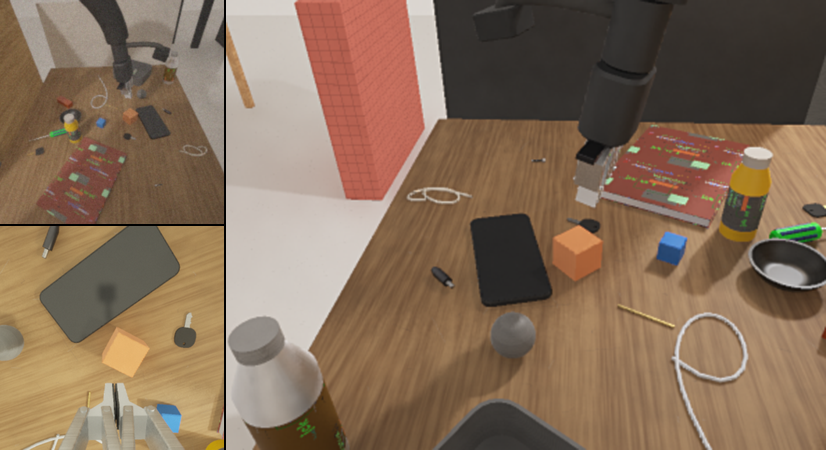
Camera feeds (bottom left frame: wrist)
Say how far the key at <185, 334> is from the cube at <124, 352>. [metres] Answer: 0.089
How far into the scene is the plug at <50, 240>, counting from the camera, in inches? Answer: 8.9
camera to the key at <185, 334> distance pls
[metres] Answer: 0.261
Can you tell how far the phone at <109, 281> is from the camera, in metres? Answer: 0.240
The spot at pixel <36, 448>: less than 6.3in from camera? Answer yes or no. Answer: No.
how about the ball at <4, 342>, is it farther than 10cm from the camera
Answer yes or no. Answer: Yes.
